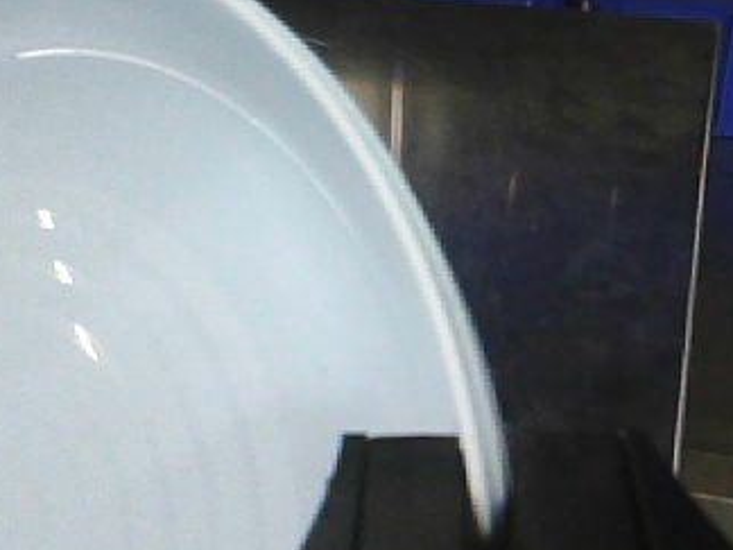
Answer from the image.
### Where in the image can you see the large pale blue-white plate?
19,383

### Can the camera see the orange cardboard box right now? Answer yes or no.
no

